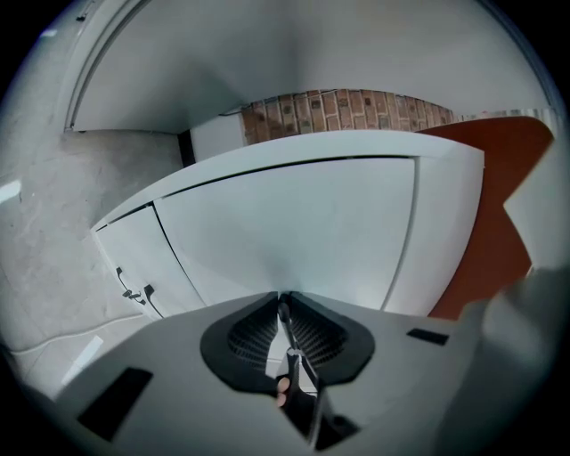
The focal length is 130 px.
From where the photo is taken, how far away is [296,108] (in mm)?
450

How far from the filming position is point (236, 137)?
0.50 m

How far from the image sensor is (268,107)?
0.46m

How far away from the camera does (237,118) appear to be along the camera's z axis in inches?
18.64

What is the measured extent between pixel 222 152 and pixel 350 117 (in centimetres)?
57.5

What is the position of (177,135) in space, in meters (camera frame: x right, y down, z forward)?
(-0.537, -0.461, 0.498)

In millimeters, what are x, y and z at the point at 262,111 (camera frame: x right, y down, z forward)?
(-92, -494, 471)

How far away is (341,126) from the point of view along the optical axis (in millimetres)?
456

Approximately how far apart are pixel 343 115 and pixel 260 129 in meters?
0.35

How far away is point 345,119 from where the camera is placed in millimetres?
441

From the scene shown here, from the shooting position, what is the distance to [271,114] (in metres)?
0.47

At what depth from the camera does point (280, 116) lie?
472 mm

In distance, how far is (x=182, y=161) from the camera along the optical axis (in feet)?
1.79

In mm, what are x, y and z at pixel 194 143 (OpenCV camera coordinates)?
(-431, -402, 521)

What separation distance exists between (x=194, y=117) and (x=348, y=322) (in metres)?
0.73
